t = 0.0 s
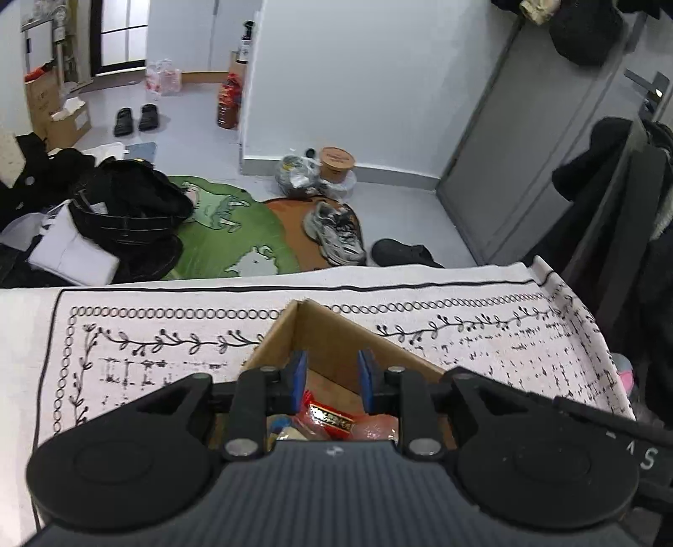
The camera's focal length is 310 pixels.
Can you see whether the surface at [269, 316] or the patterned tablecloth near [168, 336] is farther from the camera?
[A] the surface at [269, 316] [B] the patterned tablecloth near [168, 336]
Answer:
A
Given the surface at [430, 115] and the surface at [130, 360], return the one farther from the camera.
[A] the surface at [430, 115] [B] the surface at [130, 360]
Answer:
A
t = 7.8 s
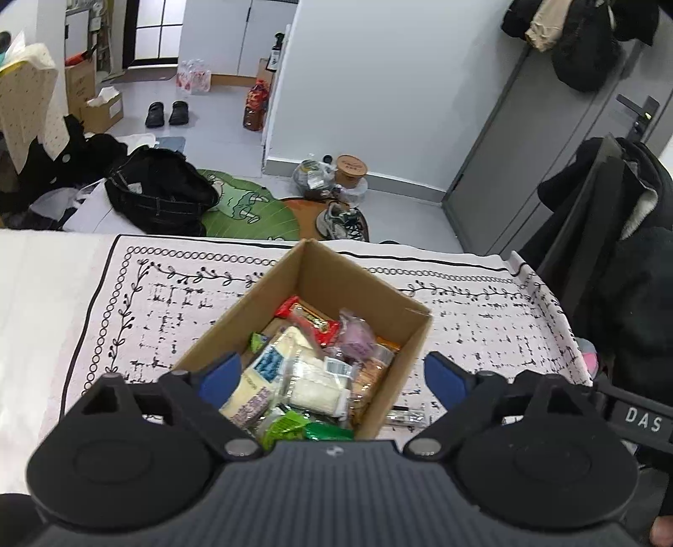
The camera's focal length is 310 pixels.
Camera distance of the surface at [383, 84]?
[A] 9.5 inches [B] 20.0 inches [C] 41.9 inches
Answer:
C
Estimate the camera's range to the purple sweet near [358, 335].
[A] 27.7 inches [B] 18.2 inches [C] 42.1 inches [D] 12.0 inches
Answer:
D
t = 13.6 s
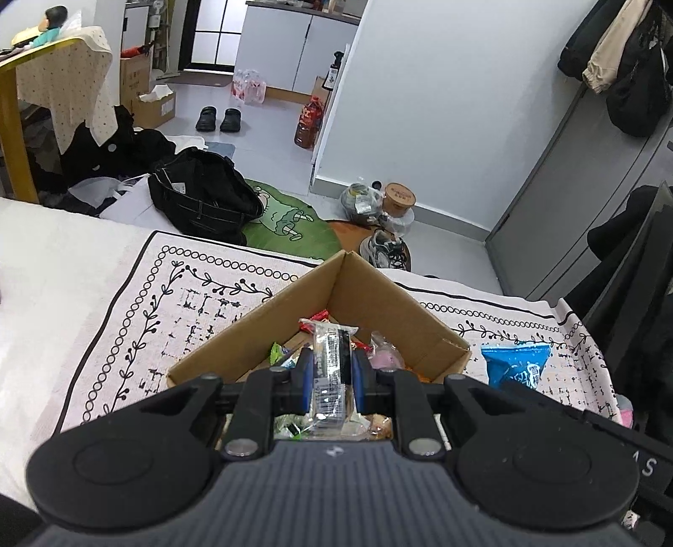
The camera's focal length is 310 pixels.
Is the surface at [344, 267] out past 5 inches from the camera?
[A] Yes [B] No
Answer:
A
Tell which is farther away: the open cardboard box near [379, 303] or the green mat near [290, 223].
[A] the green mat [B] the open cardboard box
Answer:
A
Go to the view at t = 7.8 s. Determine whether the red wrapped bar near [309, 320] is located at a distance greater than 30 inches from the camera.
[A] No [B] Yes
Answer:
A
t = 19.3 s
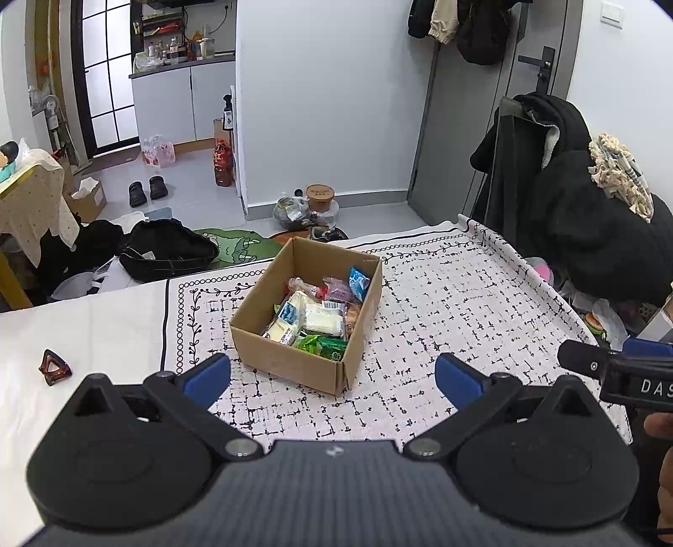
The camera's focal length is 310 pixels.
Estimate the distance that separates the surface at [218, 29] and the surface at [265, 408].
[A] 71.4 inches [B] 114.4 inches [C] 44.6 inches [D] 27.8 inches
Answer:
B
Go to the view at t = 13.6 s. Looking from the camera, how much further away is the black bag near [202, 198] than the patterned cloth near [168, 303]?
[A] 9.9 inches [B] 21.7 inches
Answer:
B
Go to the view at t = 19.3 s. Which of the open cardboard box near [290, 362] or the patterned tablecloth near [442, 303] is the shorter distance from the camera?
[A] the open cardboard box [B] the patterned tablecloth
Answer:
A
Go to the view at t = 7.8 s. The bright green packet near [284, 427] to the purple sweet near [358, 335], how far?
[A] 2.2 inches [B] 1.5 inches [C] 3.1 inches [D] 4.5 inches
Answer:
D
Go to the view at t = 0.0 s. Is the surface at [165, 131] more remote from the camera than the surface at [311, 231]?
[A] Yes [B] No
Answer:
A
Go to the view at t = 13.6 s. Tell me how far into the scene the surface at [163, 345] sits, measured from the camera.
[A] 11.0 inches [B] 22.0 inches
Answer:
A
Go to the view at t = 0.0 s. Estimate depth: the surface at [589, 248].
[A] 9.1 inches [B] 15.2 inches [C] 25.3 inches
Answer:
B
